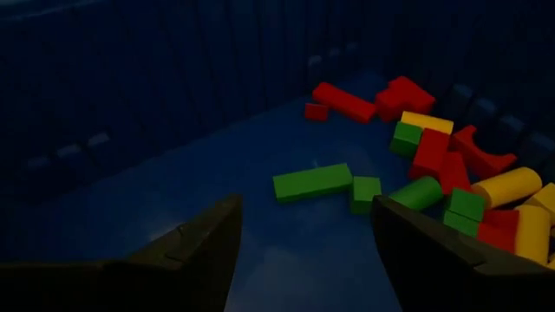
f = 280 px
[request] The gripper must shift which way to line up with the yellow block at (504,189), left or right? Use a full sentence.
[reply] To bring the tool in line with the yellow block at (504,189), nudge it right.
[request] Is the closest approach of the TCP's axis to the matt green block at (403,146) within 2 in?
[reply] No
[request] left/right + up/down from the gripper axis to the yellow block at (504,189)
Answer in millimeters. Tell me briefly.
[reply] Go 221 mm right and 77 mm down.
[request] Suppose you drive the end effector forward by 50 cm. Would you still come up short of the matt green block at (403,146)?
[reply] No
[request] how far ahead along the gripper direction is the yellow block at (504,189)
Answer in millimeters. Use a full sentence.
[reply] Measured along the approach axis, the fingertips are short of the yellow block at (504,189) by 162 mm.
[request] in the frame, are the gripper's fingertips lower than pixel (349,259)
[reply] No.
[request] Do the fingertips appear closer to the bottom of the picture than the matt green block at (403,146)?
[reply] Yes.
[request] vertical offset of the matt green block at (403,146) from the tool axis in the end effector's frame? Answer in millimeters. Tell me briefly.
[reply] Move the gripper 52 mm down.
